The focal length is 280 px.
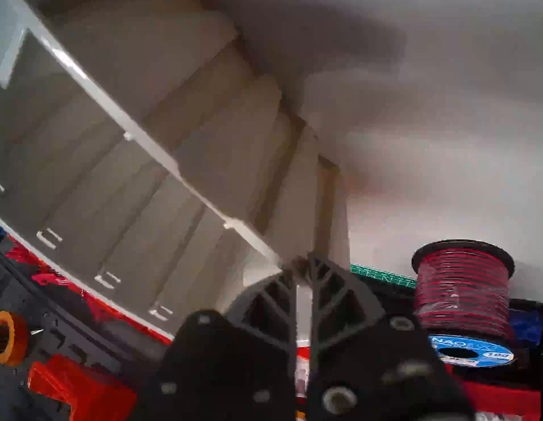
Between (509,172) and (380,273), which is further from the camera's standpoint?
(380,273)

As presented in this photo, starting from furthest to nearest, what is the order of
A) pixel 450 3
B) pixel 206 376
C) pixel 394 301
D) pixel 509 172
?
pixel 394 301 > pixel 509 172 > pixel 450 3 > pixel 206 376

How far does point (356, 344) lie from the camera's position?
70 mm

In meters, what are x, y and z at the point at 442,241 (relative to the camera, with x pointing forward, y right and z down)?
(0.231, 0.154, 0.030)

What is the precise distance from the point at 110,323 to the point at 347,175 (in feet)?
1.781

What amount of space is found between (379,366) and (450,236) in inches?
8.18

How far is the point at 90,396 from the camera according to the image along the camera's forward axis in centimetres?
31.4

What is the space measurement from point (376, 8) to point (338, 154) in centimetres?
10.2

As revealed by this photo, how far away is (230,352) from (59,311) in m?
0.678

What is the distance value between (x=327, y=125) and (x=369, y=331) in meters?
0.147

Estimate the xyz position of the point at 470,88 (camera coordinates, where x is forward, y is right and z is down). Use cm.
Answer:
(12.6, 10.7, -6.5)

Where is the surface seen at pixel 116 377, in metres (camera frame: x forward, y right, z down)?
(0.452, -0.271, 0.289)

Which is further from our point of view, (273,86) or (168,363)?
(273,86)

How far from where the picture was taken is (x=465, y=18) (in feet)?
0.334

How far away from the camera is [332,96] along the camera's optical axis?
167 millimetres

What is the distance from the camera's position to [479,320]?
18.2 cm

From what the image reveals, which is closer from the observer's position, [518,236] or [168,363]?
[168,363]

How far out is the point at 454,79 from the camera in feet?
0.416

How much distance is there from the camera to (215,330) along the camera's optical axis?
0.257 ft

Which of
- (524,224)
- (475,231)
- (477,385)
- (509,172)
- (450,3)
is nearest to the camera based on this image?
(450,3)

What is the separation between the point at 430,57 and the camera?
0.124 metres

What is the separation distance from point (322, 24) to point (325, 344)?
150 millimetres

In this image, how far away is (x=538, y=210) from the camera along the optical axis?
162 millimetres
